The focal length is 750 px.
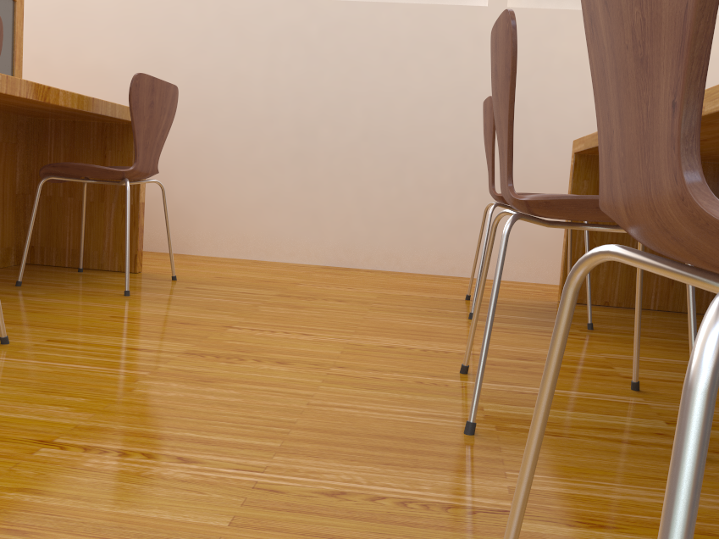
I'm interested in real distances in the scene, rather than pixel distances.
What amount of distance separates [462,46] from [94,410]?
260cm

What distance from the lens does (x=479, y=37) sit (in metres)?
3.32

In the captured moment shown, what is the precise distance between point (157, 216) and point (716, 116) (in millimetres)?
2739

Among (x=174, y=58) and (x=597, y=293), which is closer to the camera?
(x=597, y=293)

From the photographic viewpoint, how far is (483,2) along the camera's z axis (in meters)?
3.52

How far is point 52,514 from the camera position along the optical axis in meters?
0.85

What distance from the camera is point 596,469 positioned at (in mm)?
1114

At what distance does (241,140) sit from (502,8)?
1.31 meters

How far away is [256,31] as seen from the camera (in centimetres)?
343

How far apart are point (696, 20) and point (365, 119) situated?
10.4ft

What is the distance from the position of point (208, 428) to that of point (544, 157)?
2533mm

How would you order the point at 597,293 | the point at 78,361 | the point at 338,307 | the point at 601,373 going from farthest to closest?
the point at 597,293, the point at 338,307, the point at 601,373, the point at 78,361

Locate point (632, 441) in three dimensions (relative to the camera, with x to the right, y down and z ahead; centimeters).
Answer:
(45, 28, 126)

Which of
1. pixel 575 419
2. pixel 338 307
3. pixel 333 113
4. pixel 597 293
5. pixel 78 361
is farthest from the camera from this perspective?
pixel 333 113

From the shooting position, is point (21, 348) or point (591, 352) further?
point (591, 352)

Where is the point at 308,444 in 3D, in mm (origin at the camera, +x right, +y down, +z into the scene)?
(-76, 262, 1130)

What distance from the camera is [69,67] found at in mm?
3554

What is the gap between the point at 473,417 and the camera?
1.23 m

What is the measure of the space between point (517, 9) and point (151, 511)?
2.96m

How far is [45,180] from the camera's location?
7.79 ft

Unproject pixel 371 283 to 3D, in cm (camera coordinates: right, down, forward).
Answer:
(5, 6, 301)

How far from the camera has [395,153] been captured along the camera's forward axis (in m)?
3.42

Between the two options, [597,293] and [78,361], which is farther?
[597,293]
